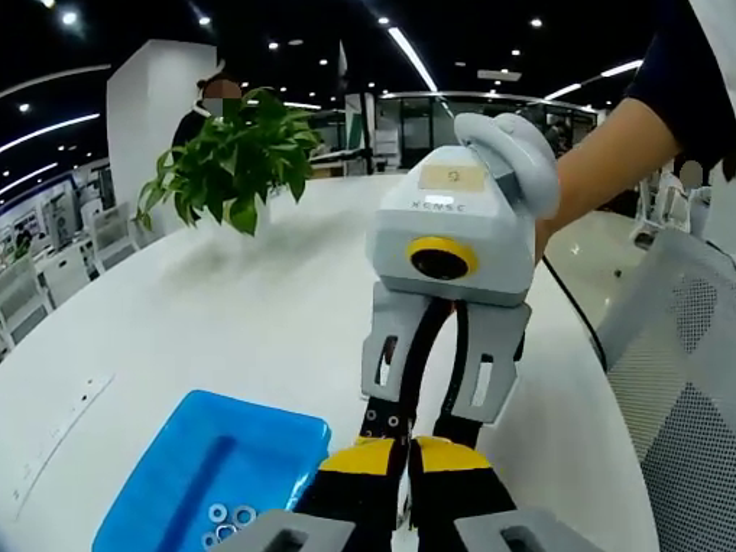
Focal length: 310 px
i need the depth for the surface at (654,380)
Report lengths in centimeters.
About 18.0 cm
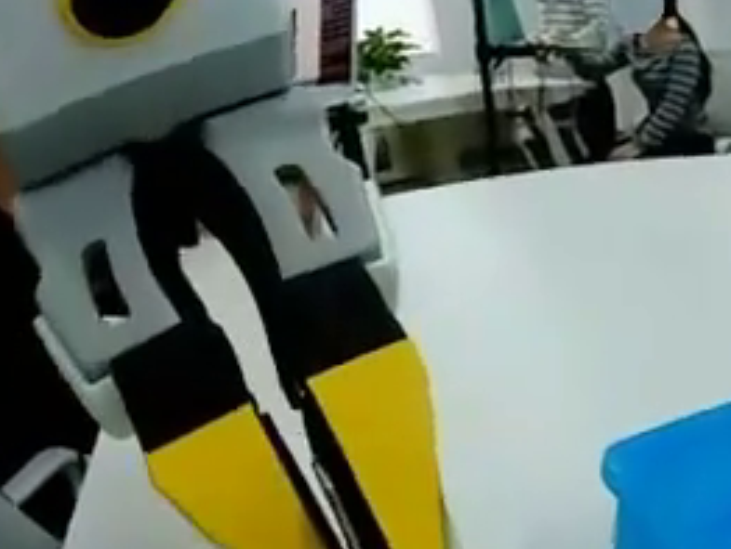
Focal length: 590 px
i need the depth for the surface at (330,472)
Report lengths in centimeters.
About 9.6 cm
